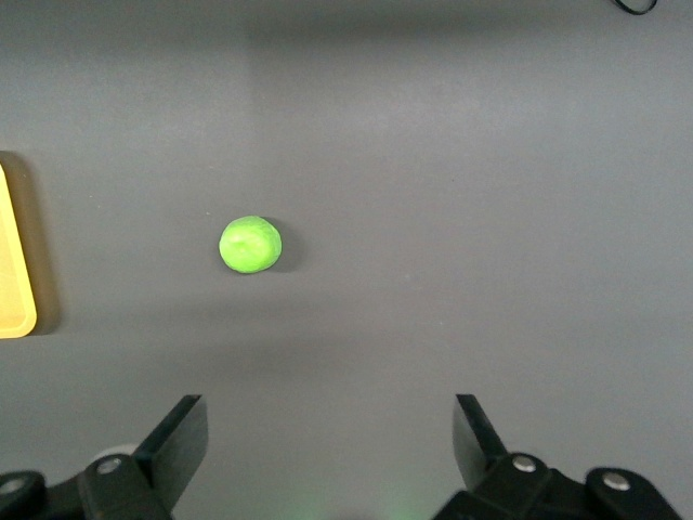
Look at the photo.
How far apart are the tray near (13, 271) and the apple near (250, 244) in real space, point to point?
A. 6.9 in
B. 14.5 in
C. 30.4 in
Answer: B.
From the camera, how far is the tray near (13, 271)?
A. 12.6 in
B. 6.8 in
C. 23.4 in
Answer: C.
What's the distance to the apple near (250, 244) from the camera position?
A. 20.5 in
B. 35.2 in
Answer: A.
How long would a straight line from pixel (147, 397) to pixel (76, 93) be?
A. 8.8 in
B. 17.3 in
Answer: B.
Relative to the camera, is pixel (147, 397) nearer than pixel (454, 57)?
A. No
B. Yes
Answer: A.
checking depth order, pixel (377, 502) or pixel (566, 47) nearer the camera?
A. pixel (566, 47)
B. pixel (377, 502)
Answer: A.
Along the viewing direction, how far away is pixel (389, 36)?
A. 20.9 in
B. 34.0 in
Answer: A.
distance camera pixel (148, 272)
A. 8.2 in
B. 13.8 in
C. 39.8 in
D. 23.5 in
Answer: D.
